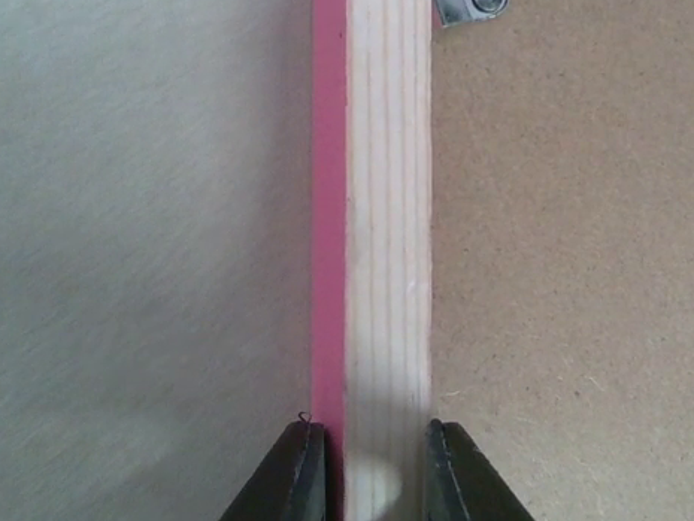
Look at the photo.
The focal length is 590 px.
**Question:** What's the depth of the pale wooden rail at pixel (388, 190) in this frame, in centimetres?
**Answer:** Approx. 8.4 cm

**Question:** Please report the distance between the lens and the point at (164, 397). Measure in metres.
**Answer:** Approx. 0.095 m

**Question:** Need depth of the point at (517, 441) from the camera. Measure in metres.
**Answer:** Approx. 0.114 m

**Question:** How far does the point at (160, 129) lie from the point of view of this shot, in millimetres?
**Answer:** Approx. 95 mm

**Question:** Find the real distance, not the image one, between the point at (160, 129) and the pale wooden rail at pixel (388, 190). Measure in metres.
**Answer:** Approx. 0.039 m

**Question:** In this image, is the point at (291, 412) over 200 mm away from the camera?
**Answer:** No

